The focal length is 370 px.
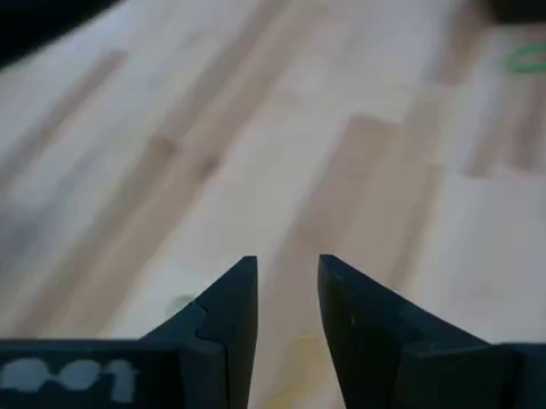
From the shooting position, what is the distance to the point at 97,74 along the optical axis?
1.371 ft

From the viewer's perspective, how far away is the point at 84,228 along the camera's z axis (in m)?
0.330

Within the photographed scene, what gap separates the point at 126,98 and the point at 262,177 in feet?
0.602

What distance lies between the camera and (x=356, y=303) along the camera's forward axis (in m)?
0.078

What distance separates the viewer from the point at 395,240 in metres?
0.316

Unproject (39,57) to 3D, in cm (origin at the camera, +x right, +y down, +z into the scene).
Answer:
(-28.4, -17.9, 43.4)

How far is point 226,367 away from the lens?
55 millimetres

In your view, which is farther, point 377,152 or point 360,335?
point 377,152

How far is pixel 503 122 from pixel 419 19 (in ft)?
0.532

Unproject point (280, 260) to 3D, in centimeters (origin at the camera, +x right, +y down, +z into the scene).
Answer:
(0.6, 4.8, 31.1)

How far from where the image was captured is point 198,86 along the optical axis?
403 millimetres

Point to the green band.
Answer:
[545, 56]

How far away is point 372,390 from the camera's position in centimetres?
7.2

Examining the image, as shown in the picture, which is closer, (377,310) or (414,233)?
(377,310)

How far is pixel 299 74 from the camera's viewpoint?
1.329 feet

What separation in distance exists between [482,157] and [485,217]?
63mm

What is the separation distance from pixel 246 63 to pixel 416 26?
202mm

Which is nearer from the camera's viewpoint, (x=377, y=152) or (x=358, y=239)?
(x=358, y=239)
